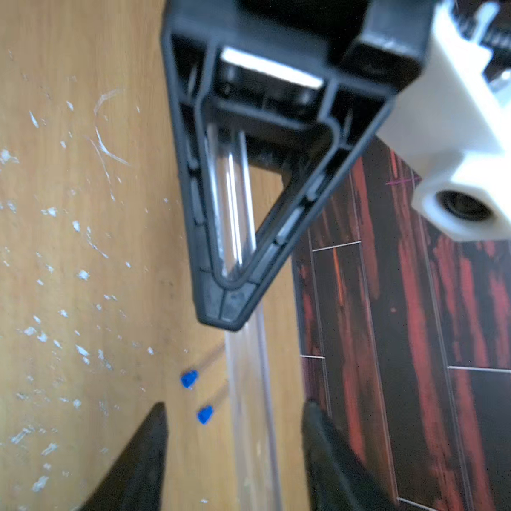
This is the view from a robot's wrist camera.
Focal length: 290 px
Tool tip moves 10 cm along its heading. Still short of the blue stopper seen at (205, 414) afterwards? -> yes
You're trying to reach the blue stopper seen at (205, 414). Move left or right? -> left
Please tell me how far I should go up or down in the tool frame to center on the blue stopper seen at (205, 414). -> down by 28.1 cm
